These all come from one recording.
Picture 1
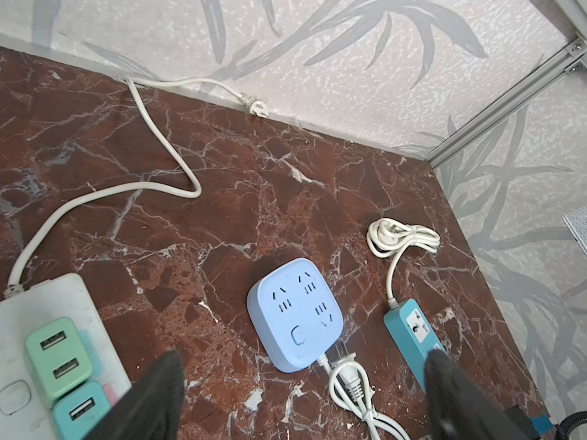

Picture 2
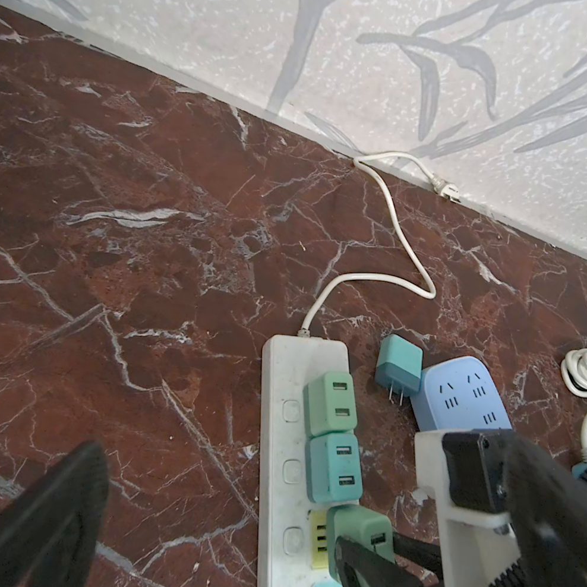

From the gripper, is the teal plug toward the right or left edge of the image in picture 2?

right

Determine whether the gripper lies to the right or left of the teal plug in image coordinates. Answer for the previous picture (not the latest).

right

